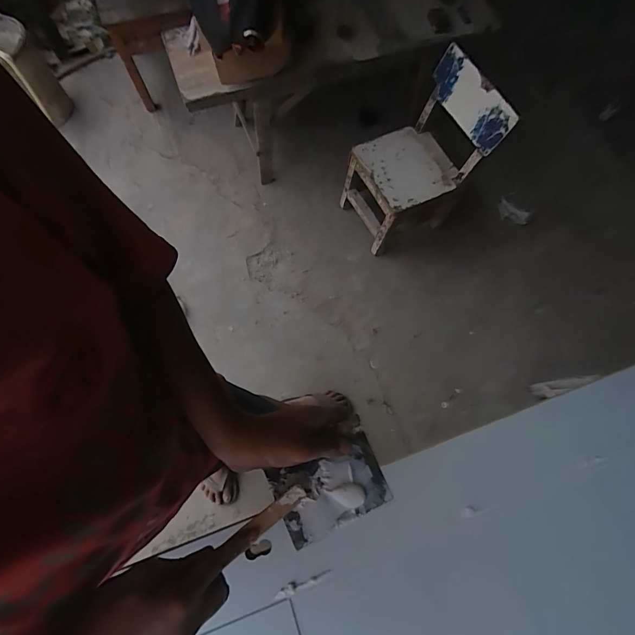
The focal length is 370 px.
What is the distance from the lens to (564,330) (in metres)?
1.419

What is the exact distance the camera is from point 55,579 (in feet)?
0.868

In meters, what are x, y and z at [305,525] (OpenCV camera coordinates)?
(-0.012, 0.221, 0.395)

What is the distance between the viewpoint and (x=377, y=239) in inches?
60.09

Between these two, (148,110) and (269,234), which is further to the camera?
(148,110)

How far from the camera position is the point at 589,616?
1.741 feet

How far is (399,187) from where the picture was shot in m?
1.337

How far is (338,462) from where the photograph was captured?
1.364 feet

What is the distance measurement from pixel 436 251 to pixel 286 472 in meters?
1.314

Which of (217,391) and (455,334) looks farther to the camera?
(455,334)

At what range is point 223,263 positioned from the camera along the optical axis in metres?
1.606

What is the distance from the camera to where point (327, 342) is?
1480mm

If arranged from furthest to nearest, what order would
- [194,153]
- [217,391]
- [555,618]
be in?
[194,153], [555,618], [217,391]

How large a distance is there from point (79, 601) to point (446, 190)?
4.677ft

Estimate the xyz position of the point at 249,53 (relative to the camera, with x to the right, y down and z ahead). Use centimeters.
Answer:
(-20.4, -78.7, 111.8)

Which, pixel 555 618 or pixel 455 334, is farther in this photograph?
pixel 455 334

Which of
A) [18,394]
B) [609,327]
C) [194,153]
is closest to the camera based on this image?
[18,394]

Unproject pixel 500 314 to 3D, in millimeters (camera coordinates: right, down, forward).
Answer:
(732, -12, 1483)

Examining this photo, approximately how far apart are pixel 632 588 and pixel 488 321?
3.467 feet

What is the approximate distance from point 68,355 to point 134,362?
101mm

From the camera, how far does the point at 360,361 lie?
145.7 cm

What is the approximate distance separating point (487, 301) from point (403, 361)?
41.7 cm

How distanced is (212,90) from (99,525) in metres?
1.363
